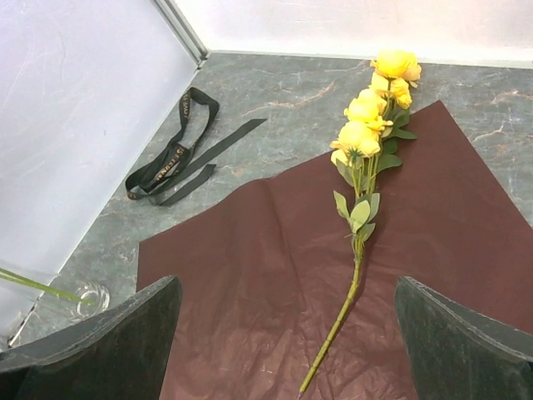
Considering only the image's vertical axis, the way the yellow bloom at pixel (393, 63) lies from the black ribbon at pixel (172, 166) is up.
Pushing the black ribbon at pixel (172, 166) to the stem at pixel (320, 357) moves it, in depth from the camera, closer
The side of the image the black ribbon at pixel (172, 166) must move toward to reach the stem at pixel (320, 357) is the right.
Relative to the black ribbon at pixel (172, 166), the yellow bloom at pixel (393, 63) is on the right in the image.
Considering only the image's vertical axis, the way the stem at pixel (320, 357) lies from the black ribbon at pixel (172, 166) is down.
